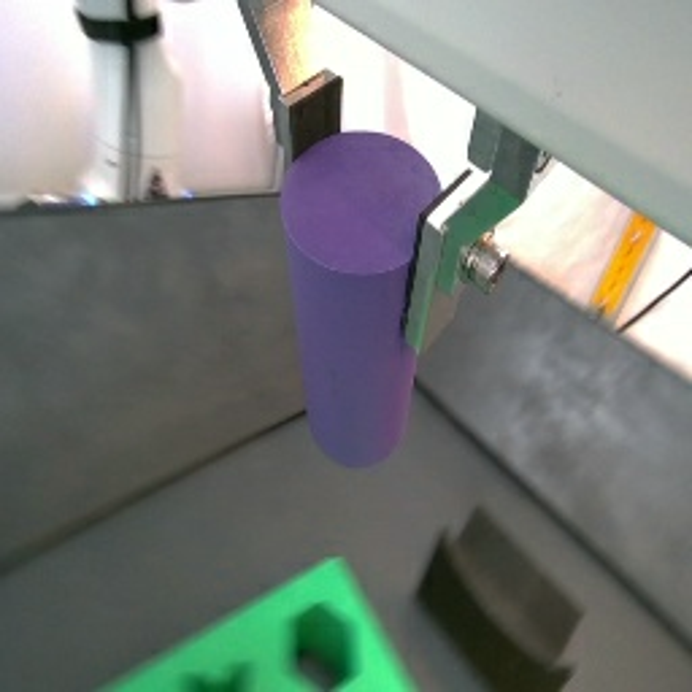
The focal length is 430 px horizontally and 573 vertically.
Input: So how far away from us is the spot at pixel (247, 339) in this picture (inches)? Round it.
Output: 19
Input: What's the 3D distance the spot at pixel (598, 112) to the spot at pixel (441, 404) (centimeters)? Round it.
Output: 57
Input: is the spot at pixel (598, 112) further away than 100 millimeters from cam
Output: No
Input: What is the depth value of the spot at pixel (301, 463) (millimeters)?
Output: 480
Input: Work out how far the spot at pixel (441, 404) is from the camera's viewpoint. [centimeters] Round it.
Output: 61
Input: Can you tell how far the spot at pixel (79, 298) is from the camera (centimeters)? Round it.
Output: 38
